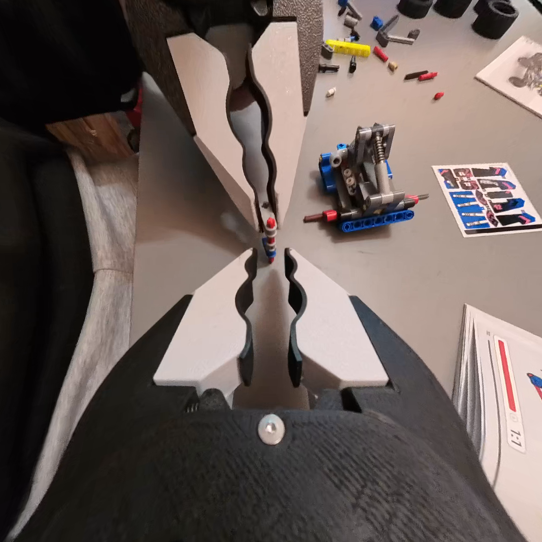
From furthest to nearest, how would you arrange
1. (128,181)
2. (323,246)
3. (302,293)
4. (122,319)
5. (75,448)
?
1. (128,181)
2. (122,319)
3. (323,246)
4. (302,293)
5. (75,448)

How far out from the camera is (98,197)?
246 millimetres

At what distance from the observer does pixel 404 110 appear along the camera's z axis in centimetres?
25.0

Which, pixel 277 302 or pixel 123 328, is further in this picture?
pixel 123 328

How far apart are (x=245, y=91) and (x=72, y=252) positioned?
0.194 meters

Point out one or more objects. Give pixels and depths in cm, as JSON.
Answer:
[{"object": "sticker sheet", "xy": [483, 199], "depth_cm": 21.4}, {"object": "yellow beam", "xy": [349, 47], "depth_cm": 26.9}, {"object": "partly built lego model", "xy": [369, 187], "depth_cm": 16.6}]

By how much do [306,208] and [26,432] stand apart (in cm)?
25.5

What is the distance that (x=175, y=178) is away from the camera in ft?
0.639

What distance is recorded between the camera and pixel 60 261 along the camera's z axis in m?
0.187

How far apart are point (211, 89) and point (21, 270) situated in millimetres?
179

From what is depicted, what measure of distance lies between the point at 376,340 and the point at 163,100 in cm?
28.3

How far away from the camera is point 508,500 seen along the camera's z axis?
0.117m

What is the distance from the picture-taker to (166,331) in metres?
0.077

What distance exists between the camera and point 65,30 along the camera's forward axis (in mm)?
180

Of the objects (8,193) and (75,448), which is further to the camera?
(8,193)

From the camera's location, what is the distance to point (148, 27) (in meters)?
0.104

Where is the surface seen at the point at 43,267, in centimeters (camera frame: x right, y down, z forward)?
(-17.6, -0.3, 17.6)

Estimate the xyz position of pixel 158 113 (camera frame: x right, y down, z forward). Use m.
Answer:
(-0.108, -0.152, 0.219)
